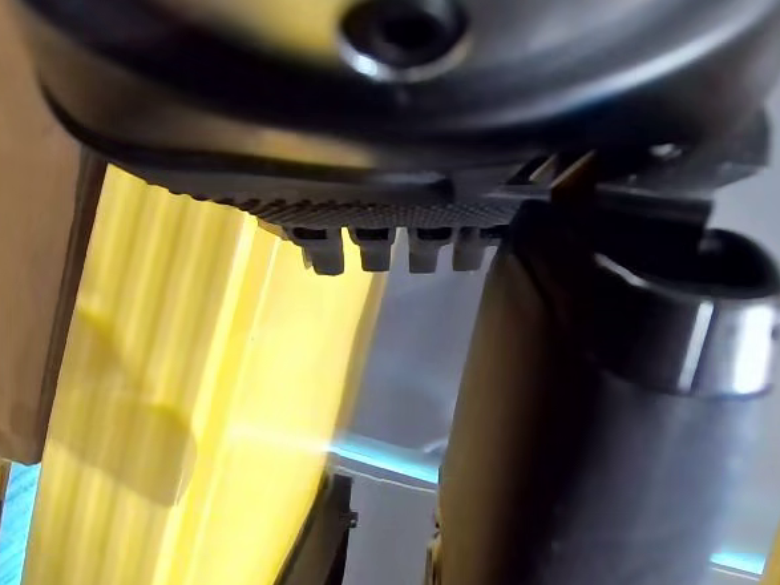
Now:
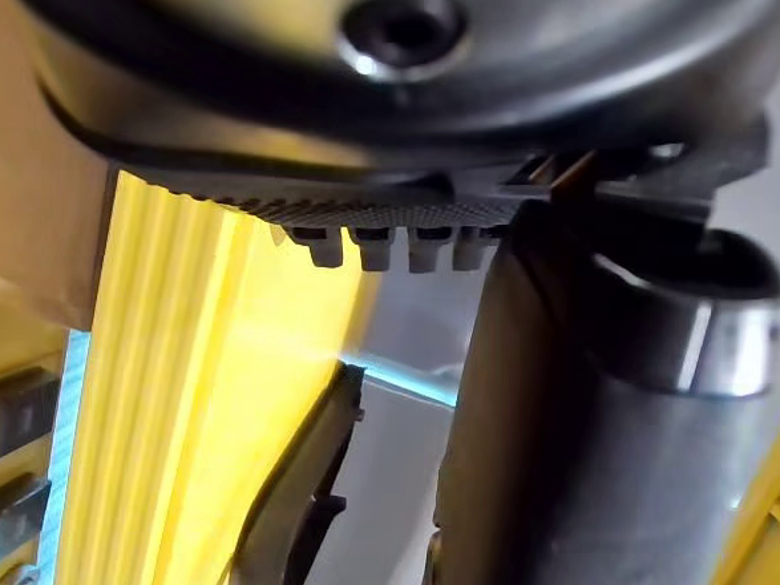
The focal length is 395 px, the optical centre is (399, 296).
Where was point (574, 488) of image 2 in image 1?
on the gripper
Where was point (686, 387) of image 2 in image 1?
moved
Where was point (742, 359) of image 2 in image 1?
on the gripper
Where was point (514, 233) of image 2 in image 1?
on the gripper
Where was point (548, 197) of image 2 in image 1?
on the gripper
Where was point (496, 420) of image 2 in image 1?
on the gripper
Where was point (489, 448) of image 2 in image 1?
on the gripper
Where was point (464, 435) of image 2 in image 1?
on the gripper
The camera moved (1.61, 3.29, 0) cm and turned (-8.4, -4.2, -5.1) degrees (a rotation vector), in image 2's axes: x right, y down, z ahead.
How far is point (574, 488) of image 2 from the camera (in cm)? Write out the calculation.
Match in image 1: it moves with the camera, so can't triangulate
Depth ≈ 5.0 cm
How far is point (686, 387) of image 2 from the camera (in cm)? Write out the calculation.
Match in image 1: it moved, so can't triangulate
Depth ≈ 4.3 cm
